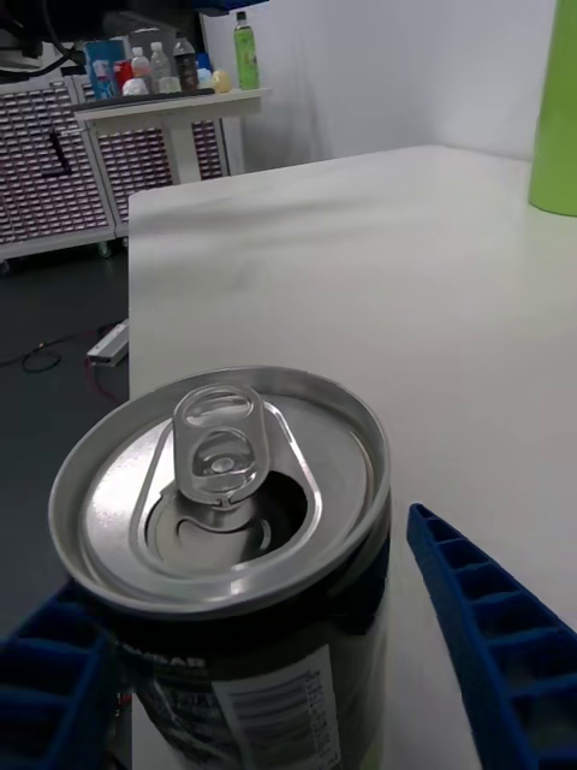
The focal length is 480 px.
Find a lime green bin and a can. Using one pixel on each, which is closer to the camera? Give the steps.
Lime green bin: at (553, 181), depth: about 48.2 cm
Can: at (241, 562), depth: about 6.4 cm
Comparison: 6.4 < 48.2
Closer to the camera: can
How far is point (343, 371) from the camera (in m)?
0.28
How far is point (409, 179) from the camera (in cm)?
69.4
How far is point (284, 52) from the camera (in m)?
1.60
